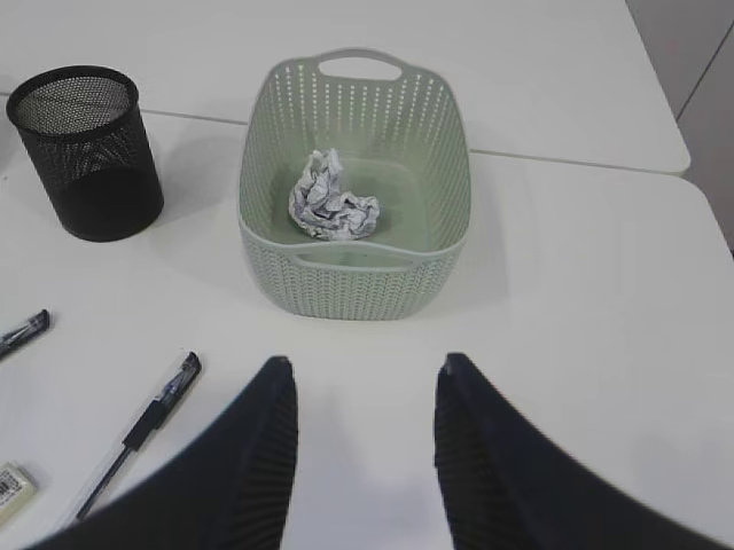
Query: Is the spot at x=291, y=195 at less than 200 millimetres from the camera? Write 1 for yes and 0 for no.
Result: 0
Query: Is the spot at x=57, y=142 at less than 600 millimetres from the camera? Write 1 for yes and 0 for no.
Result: 1
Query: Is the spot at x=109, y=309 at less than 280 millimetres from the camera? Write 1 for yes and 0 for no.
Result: 0
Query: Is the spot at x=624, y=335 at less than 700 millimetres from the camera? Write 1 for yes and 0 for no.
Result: 1
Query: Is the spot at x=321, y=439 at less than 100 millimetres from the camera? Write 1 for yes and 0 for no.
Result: 0
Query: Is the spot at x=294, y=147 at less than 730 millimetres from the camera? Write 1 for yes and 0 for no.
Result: 1
